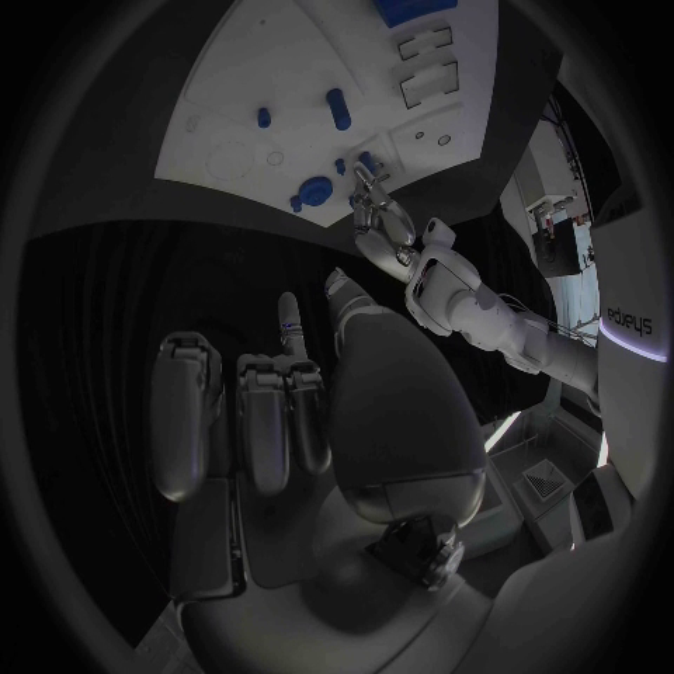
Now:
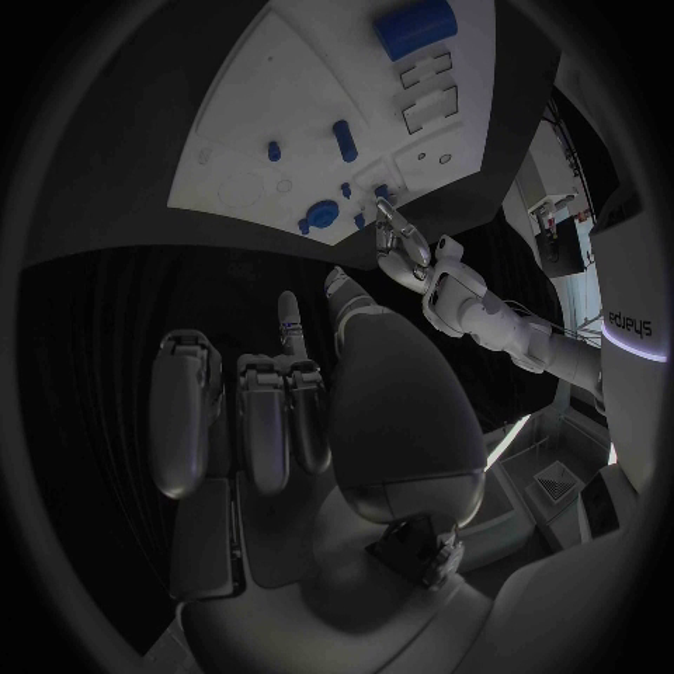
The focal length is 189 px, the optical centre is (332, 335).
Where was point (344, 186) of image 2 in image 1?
[338, 162]
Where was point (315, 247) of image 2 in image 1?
[307, 228]
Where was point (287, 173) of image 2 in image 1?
[278, 144]
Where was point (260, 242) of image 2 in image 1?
[250, 219]
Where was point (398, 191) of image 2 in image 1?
[394, 172]
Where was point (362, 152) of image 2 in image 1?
[358, 126]
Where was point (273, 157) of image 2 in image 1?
[263, 126]
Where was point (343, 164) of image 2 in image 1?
[337, 138]
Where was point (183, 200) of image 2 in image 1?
[170, 170]
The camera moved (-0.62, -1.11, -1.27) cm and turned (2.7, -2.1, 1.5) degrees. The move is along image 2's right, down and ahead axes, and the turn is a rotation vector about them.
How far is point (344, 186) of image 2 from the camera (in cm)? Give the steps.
Match in image 1: (338, 162)
Lens distortion: too large to triangulate
Depth ≈ 26.8 cm
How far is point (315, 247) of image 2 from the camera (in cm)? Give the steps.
Match in image 1: (307, 228)
Lens distortion: too large to triangulate
Depth ≈ 49.5 cm
